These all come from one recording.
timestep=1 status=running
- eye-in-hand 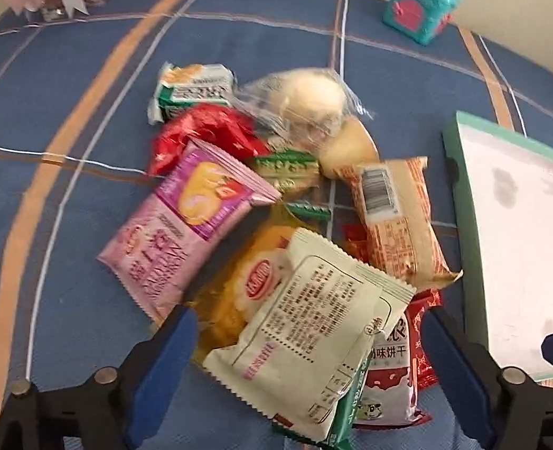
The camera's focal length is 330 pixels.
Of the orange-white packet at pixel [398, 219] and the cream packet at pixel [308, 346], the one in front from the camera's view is the cream packet.
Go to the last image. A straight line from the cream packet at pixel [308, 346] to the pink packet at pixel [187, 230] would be 8.7 cm long.
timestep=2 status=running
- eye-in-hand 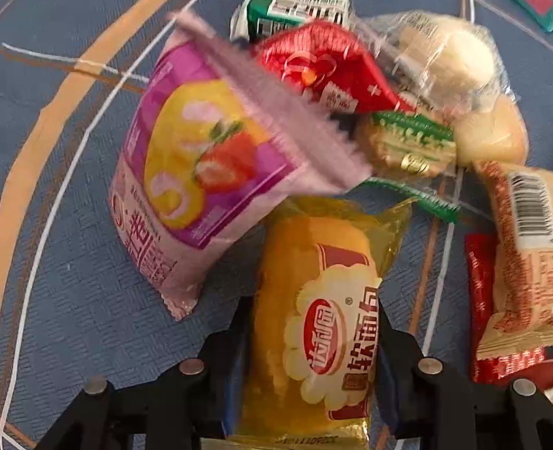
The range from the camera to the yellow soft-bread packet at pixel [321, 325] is 8.1 cm.
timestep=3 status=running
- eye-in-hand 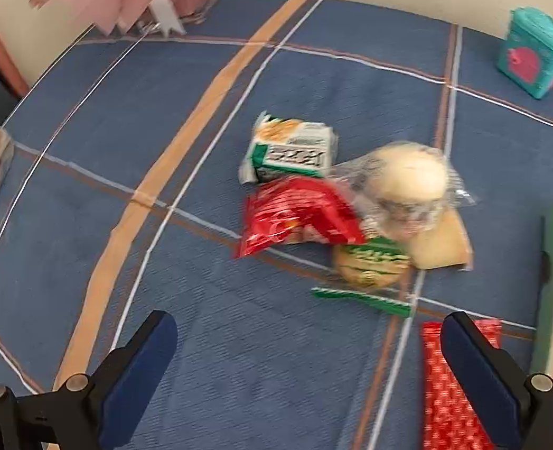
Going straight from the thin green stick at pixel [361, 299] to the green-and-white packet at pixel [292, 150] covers 11.8 cm.
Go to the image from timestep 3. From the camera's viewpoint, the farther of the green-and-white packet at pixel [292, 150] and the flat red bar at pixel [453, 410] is the green-and-white packet.
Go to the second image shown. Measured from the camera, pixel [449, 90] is 12.6 cm away.
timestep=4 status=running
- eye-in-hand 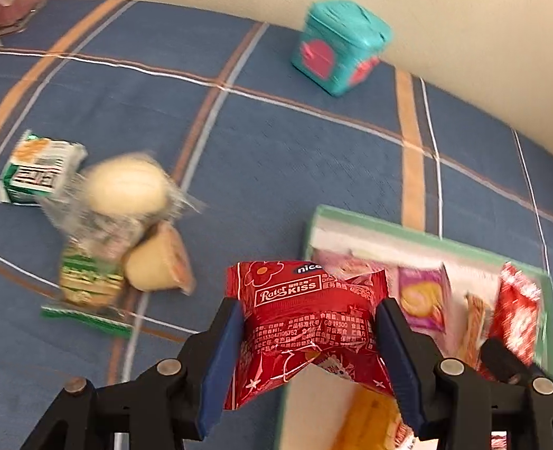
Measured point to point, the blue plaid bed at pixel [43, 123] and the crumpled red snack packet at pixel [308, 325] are 29.8 cm apart.
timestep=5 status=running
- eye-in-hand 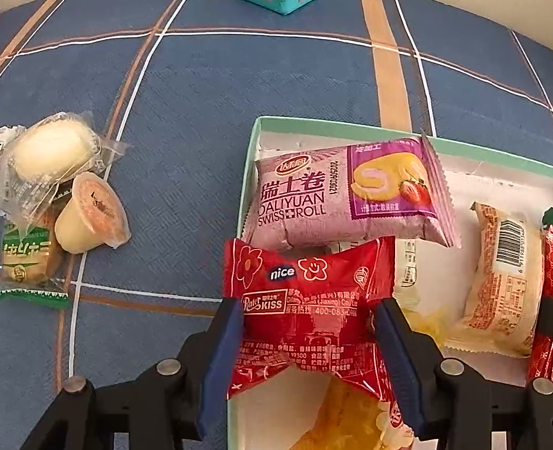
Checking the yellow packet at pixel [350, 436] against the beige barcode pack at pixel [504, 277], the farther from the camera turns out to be the beige barcode pack.
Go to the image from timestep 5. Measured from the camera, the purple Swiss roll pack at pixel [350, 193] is 14.0 cm away.
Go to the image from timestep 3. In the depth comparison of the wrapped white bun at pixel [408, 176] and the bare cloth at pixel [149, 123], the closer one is the wrapped white bun.
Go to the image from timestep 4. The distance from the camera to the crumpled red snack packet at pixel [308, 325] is 11.1 cm.
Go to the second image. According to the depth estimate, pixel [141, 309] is 13.2 cm from the camera.
